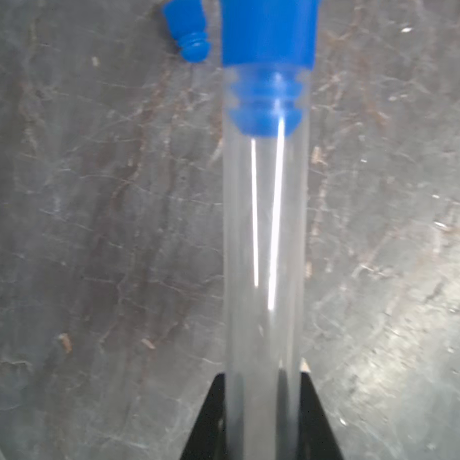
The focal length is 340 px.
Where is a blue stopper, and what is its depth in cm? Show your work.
Pixel: (185, 8)
Edges: (171, 35), (206, 23)
Size in pixels = √((206 − 171)² + (35 − 23)²) = 37 px
Actual size ≈ 1.5 cm
Depth = focal length × actual size ÷ size in pixels = 340 × 1.5 ÷ 37 = 13.8 cm
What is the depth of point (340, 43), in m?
0.14
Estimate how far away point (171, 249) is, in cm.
15.1
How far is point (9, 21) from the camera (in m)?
0.15
